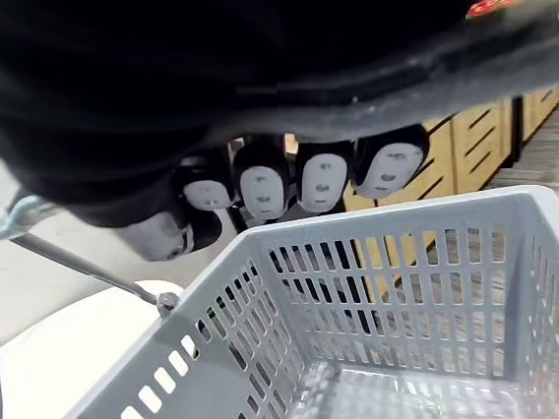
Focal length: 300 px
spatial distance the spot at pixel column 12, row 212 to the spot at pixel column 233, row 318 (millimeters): 209
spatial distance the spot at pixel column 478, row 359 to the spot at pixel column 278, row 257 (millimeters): 203
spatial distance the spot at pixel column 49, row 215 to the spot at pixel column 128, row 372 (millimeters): 140
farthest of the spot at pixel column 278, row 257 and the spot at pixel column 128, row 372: spot at pixel column 278, row 257
